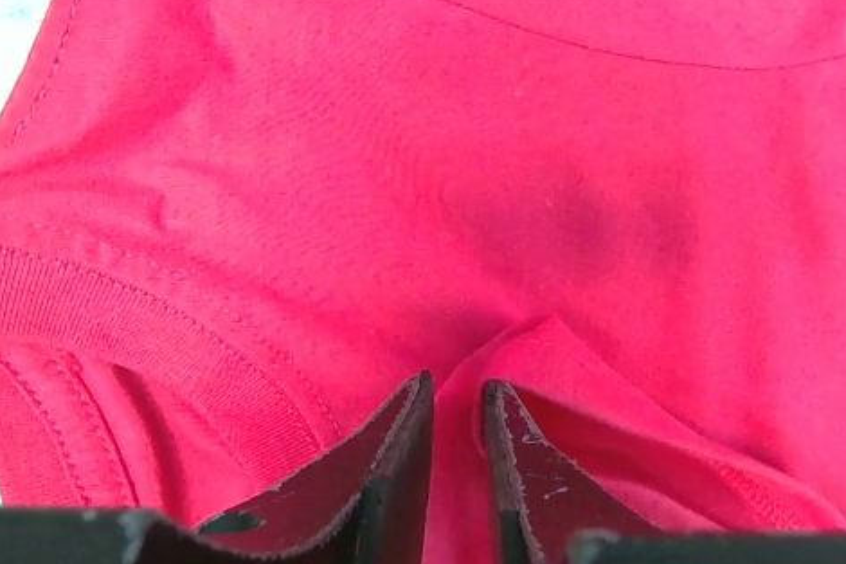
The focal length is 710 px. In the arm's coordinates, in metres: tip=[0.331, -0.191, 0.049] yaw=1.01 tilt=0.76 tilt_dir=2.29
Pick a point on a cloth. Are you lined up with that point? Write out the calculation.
Cloth: pixel (686, 157)
Spot straight below the gripper: (428, 359)
Offset right in the image: about 0.069 m
Offset up in the image: about 0.053 m
Image right, in the arm's axes = (cos(yaw), sin(yaw)) = (cos(1.01), sin(1.01)) = (0.532, 0.847)
Image up, in the arm's axes = (-sin(yaw), cos(yaw)) = (-0.847, 0.532)
Move = offset right * image right + offset up * image up = 0.069 * (0.532, 0.847) + 0.053 * (-0.847, 0.532) = (-0.008, 0.087) m
Target = tip + move = (0.331, -0.191) + (-0.008, 0.087) = (0.323, -0.104) m
Length of the move = sqrt((-0.008)^2 + 0.087^2) = 0.087 m
Lined up (within 0.02 m)? 0.087 >= 0.02, so no
